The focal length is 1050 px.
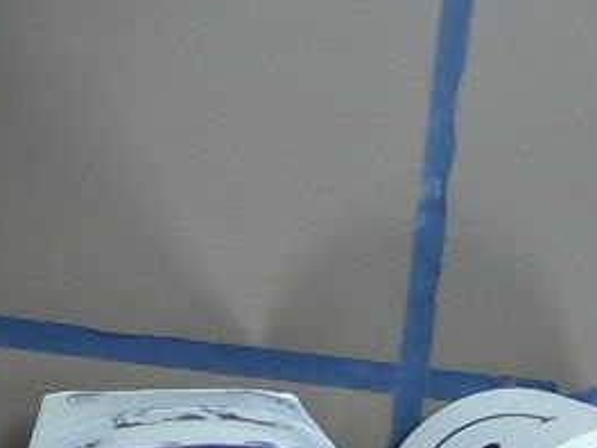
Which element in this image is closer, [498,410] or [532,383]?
[498,410]

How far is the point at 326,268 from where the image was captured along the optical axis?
1.096ft

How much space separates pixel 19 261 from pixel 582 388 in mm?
184

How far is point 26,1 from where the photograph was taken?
31.5 cm

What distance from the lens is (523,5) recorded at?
34.9 centimetres

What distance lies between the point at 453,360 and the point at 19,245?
14.2cm

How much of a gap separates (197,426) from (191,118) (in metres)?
0.118

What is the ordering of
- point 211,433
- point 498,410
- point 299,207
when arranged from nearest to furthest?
1. point 211,433
2. point 498,410
3. point 299,207

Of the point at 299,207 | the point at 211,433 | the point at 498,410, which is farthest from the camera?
the point at 299,207

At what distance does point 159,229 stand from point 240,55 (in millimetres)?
60

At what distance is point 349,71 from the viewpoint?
1.104ft

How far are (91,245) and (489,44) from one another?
0.140 m

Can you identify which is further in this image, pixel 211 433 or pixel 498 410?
pixel 498 410

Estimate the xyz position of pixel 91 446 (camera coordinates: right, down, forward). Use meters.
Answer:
(-0.045, 0.049, 0.227)

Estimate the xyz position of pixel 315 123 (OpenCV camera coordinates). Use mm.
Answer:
(5, -31, 334)

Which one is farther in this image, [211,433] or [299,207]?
[299,207]

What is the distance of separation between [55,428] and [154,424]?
0.027 metres

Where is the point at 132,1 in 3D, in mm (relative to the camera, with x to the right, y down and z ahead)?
(-51, -68, 322)

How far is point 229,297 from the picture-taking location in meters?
0.327

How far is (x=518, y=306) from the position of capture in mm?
347

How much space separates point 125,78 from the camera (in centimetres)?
32.2

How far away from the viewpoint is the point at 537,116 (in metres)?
0.349

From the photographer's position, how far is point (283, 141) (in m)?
0.332
